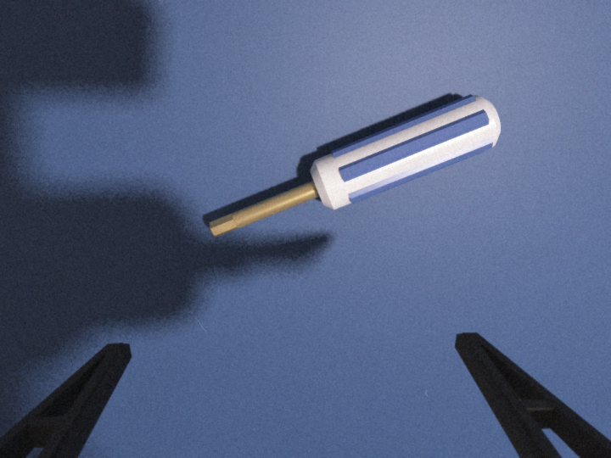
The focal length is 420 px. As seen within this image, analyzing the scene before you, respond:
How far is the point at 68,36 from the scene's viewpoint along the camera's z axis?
0.148 meters

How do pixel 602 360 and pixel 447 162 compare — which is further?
pixel 602 360

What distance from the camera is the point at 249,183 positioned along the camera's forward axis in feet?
0.559

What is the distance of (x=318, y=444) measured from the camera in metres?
0.222

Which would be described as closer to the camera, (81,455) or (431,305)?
(431,305)

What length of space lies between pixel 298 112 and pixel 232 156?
0.031 meters

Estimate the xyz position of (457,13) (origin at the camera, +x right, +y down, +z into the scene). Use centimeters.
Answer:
(5.5, -7.8, 15.2)

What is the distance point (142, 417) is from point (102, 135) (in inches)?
5.47

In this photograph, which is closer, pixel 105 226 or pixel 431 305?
pixel 105 226

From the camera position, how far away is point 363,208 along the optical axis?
17.7 cm

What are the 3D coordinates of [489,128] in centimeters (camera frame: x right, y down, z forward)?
(6.4, -3.5, 14.6)

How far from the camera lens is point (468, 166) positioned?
0.173 meters

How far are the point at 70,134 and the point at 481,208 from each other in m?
0.168

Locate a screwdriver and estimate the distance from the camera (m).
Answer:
(385, 159), 0.148 m

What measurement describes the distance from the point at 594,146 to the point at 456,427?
0.153 m

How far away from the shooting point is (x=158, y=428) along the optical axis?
213mm

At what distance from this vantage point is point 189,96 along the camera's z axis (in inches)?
6.19

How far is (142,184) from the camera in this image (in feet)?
0.551
